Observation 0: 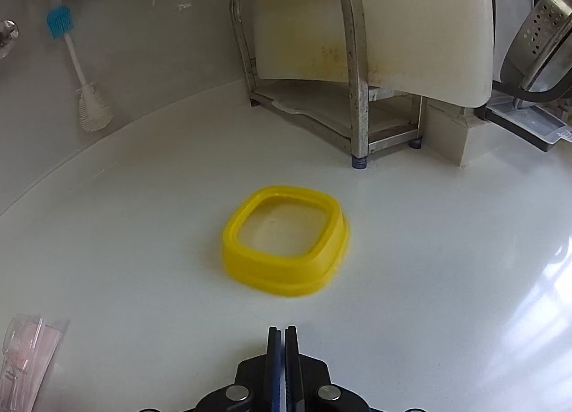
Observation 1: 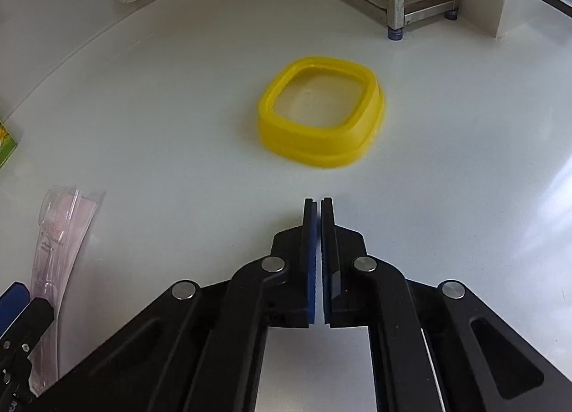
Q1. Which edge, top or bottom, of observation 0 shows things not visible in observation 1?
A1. top

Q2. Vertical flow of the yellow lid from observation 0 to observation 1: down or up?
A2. up

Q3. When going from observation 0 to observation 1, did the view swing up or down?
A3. down

